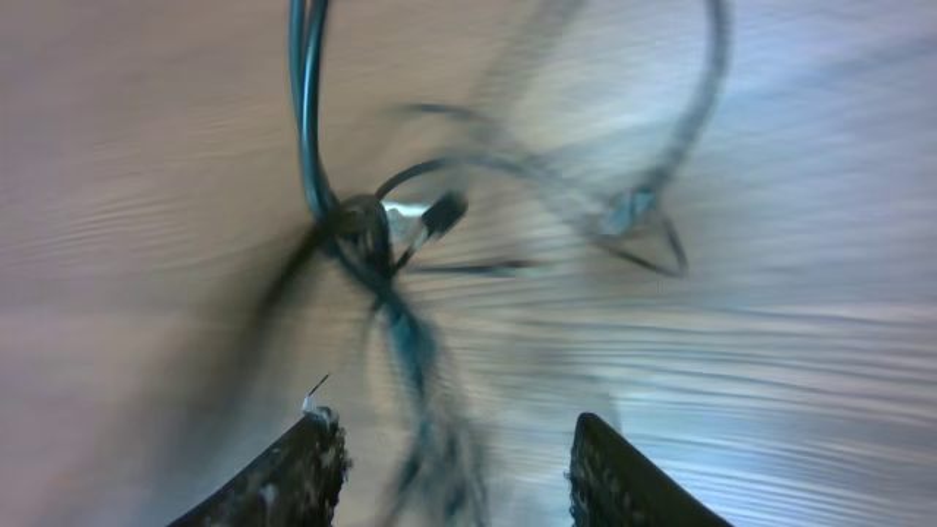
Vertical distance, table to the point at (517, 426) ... 0 mm
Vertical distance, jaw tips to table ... 181 mm
